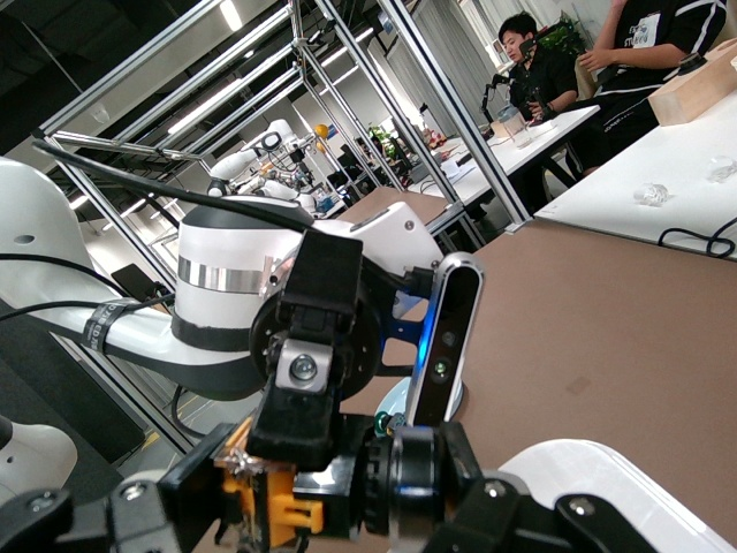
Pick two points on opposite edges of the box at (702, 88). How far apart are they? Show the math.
True size: about 9.7 cm
Edges: (692, 73), (714, 104)
Apparent size = sqrt((714 - 692)^2 + (104 - 73)^2) = 38 px
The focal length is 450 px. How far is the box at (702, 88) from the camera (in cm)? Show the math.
Depth = focal length * true size / apparent size = 450 * 9.7 / 38 = 114.9 cm
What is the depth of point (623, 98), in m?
2.074
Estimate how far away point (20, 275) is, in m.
0.355
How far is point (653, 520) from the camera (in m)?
0.266
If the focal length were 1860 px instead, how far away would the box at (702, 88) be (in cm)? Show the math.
Depth = focal length * true size / apparent size = 1860 * 9.7 / 38 = 474.8 cm
